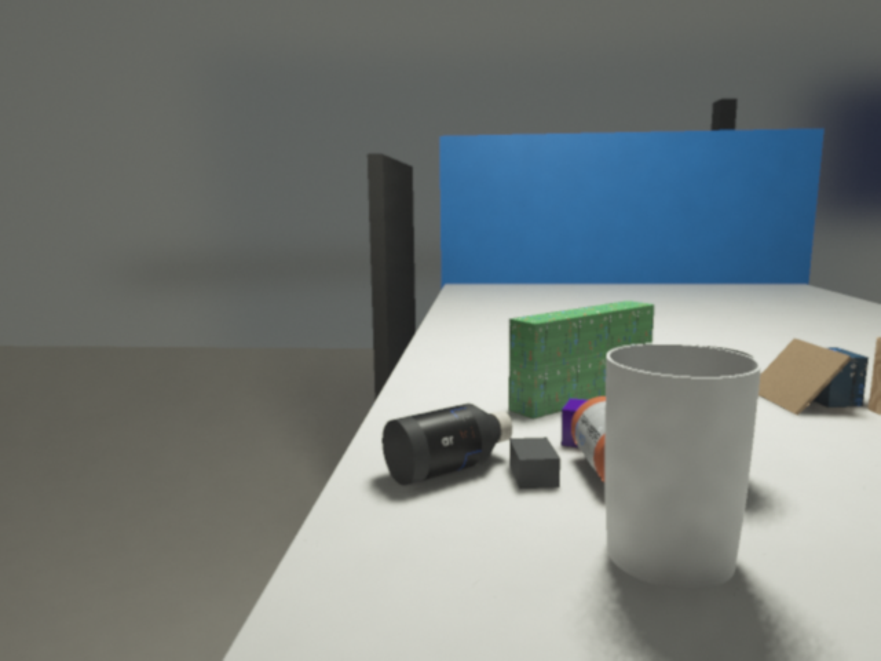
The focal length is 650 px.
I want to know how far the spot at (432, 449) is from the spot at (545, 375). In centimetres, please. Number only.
22.9
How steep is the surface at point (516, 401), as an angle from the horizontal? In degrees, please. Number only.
90
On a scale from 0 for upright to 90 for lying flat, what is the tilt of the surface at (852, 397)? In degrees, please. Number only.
0
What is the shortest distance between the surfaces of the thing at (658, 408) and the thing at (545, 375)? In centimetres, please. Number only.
24.7
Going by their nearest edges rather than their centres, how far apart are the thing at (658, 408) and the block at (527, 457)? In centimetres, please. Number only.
8.0
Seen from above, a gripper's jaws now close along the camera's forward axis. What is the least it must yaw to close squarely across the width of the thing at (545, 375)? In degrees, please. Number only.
36
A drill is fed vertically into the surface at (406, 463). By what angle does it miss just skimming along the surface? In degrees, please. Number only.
0
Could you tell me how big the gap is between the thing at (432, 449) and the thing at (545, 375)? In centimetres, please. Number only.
10.3
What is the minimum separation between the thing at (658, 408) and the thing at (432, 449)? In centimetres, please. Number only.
13.7
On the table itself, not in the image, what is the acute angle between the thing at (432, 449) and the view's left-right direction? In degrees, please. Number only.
34
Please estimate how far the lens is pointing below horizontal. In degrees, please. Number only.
11
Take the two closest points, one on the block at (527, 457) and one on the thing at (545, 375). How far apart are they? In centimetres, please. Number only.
12.6
